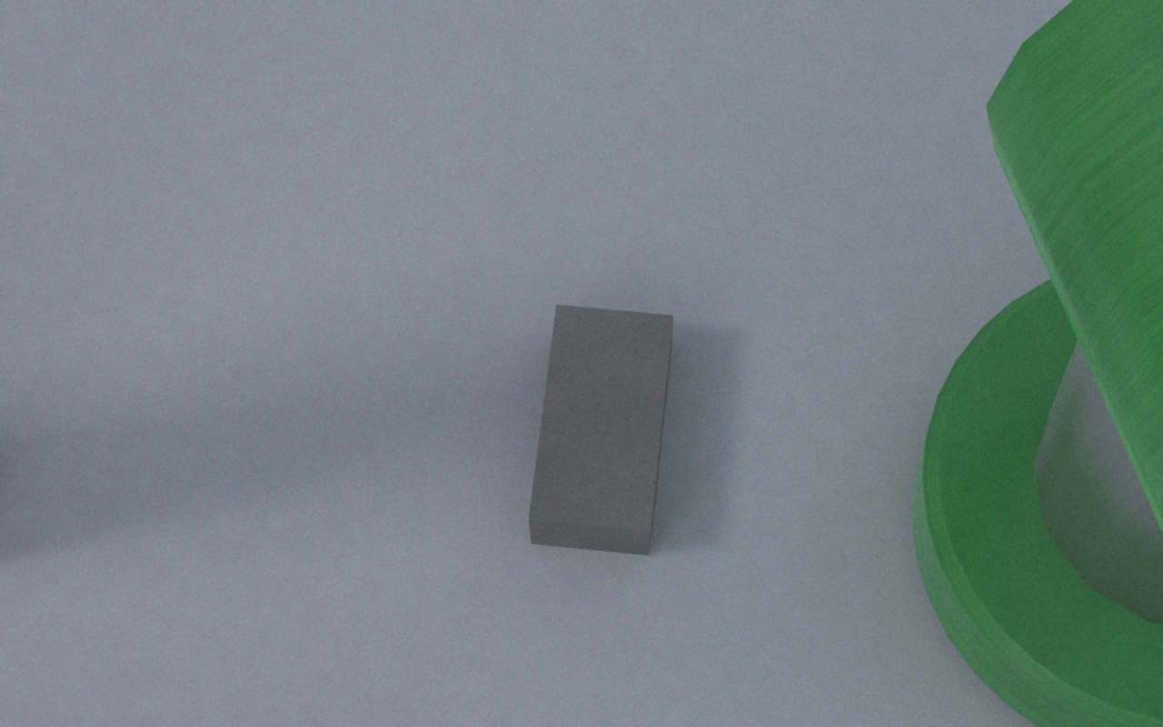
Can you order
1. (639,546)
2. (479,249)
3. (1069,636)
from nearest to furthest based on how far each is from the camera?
(1069,636)
(639,546)
(479,249)

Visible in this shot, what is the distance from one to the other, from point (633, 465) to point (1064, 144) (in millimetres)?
192

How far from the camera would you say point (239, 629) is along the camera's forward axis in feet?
2.190

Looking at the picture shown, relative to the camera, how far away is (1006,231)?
71.6cm

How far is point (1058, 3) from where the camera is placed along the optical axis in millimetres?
749

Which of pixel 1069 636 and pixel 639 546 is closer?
pixel 1069 636

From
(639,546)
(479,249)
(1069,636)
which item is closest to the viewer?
(1069,636)

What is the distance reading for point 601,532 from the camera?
2.173 ft

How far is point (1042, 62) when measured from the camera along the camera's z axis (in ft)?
1.697

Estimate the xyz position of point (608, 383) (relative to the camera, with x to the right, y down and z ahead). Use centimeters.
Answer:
(0.8, 0.6, 67.6)

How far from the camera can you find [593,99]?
738 mm

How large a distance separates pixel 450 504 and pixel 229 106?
15.0 cm

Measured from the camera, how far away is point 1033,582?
0.632 metres

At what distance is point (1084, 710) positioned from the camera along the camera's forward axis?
24.43 inches

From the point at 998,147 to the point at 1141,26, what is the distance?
5.9 cm

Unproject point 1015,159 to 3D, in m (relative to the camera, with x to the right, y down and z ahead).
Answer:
(0.097, -0.045, 0.534)

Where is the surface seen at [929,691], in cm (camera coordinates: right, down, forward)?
(9.5, 9.0, 65.6)

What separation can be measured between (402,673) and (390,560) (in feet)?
0.110

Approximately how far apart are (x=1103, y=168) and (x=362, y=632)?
26.3 centimetres

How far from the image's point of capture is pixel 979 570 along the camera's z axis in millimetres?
634

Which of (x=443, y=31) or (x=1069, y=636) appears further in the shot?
(x=443, y=31)

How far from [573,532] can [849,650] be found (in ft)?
0.272

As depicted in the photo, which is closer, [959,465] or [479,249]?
[959,465]
